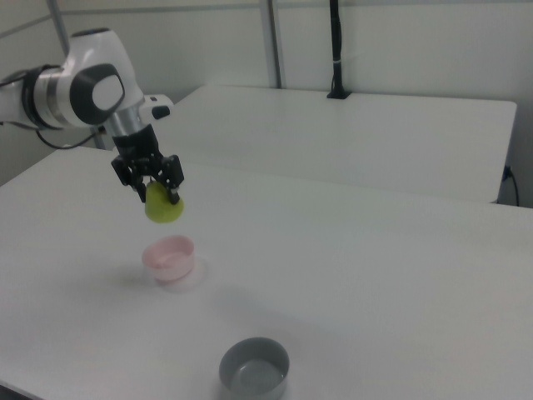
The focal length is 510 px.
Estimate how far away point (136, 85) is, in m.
0.894
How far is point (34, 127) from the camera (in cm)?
84.4
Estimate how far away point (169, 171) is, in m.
0.958
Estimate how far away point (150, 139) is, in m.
0.937
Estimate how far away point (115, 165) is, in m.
0.997
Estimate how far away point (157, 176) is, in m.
0.970
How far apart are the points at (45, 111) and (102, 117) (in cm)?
8.6
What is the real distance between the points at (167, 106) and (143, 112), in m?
0.047
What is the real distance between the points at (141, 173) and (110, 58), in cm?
24.2
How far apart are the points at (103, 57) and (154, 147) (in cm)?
19.3
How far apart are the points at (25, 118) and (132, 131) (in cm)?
17.3
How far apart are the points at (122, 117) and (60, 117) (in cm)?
11.7
